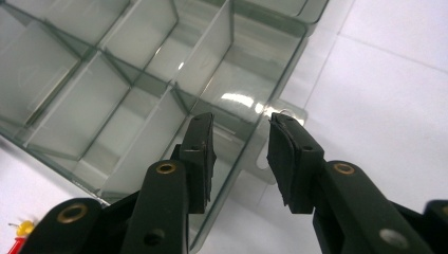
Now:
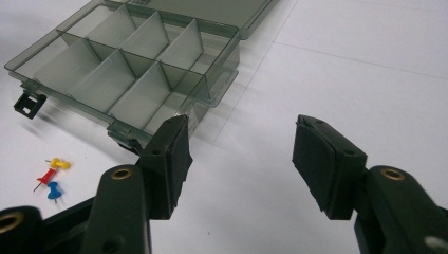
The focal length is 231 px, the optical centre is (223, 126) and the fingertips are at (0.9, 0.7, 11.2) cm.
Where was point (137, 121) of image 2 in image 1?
[149, 159]
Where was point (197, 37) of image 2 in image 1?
[228, 24]
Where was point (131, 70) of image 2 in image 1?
[125, 77]
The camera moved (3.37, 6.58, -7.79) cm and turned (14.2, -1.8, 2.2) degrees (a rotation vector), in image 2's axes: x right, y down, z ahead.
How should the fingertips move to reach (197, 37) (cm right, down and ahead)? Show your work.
Same point in image 1: (228, 24)
Lens distortion: small
With the camera's turn undone = (228, 24) rotated by (-14.2, 1.8, -2.2) degrees = (232, 87)
Parallax in y = 87 - 37 = 50 px
Pixels from centre = 87 - 126 = -39 px
Depth = (focal length * move down - pixels from centre * move ahead) / parallax = (231 * 6.58 - (-39) * (-7.79)) / 50 = (1519.98 - 303.81) / 50 = 1216.17 / 50 = 24.3 cm
Right of the camera = (x - centre x) * depth / focal length = (197 - 223) * 24.3 / 231 = -2.7 cm
Down from the camera = (y - centre y) * depth / focal length = (37 - 126) * 24.3 / 231 = -9.4 cm
Offset = (right, down, depth) - fingertips = (-2.7, -9.4, 24.3) - (0.9, 0.7, 11.2) = (-3.6, -10.1, 13.1) cm
Is that point where the fingertips would close? no
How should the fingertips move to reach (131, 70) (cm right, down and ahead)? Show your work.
Same point in image 1: (125, 77)
Lens distortion: small
With the camera's turn undone = (125, 77) rotated by (-14.2, 1.8, -2.2) degrees = (135, 139)
Parallax in y = 139 - 70 = 69 px
Pixels from centre = 139 - 126 = 13 px
Depth = (focal length * move down - pixels from centre * move ahead) / parallax = (231 * 6.58 - 13 * (-7.79)) / 69 = (1519.98 - (-101.27)) / 69 = 1621.25 / 69 = 23.5 cm
Right of the camera = (x - centre x) * depth / focal length = (131 - 223) * 23.5 / 231 = -9.4 cm
Down from the camera = (y - centre y) * depth / focal length = (70 - 126) * 23.5 / 231 = -5.7 cm
Offset = (right, down, depth) - fingertips = (-9.4, -5.7, 23.5) - (0.9, 0.7, 11.2) = (-10.3, -6.4, 12.3) cm
Is that point where the fingertips would close? no
